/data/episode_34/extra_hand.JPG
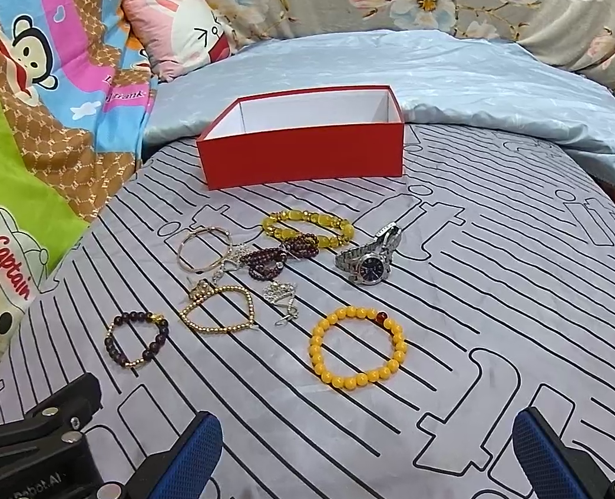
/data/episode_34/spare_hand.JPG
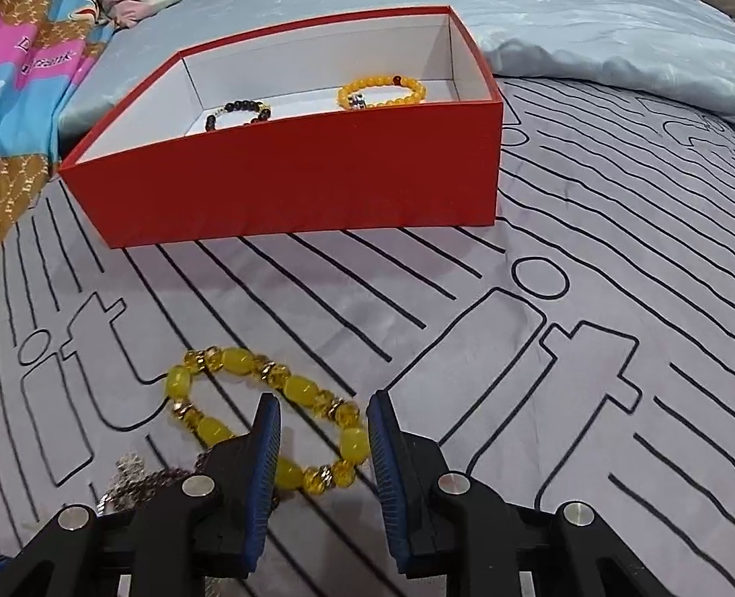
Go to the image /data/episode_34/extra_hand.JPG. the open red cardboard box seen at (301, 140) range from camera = 15.0 inches
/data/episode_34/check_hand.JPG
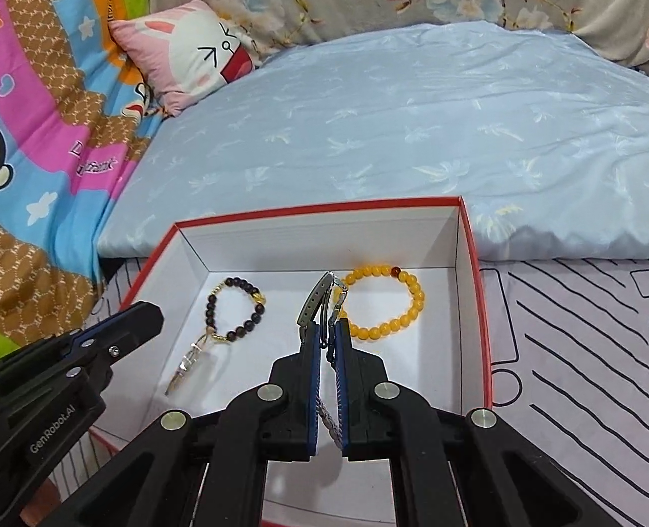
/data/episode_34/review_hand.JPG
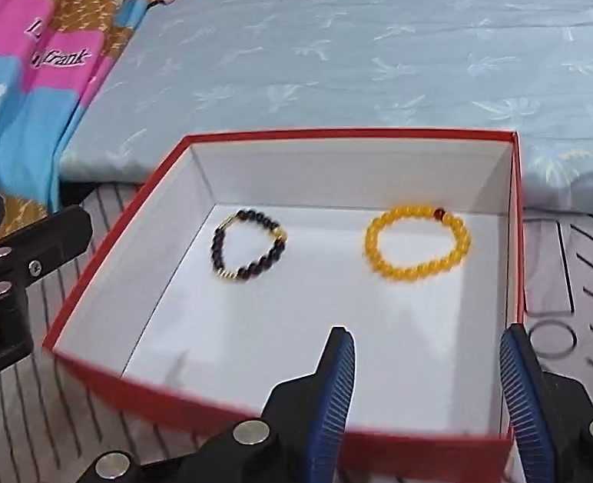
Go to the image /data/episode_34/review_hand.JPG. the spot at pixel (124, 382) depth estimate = 7.9 inches
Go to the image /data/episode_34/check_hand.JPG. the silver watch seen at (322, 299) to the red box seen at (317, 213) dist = 3.4 inches
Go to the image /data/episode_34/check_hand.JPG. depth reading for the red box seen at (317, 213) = 8.3 inches
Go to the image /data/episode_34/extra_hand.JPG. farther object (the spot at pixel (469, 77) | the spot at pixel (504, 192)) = The spot at pixel (469, 77)
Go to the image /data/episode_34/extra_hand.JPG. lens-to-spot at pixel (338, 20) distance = 43.8 inches
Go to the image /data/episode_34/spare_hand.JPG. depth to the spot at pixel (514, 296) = 6.6 inches
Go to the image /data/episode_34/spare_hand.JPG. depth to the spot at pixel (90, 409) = 6.2 inches
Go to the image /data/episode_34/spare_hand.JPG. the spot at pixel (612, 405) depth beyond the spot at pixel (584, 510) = 2.5 inches
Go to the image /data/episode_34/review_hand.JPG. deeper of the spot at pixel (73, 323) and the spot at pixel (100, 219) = The spot at pixel (100, 219)
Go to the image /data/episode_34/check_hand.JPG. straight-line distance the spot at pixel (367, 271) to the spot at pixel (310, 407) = 6.5 inches
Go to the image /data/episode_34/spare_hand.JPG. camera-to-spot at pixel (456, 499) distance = 2.9 inches
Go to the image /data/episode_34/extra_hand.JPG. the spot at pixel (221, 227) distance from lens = 14.2 inches
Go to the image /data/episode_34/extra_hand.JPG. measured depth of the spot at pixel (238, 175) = 16.4 inches
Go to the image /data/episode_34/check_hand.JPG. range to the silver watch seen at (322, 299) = 5.5 inches
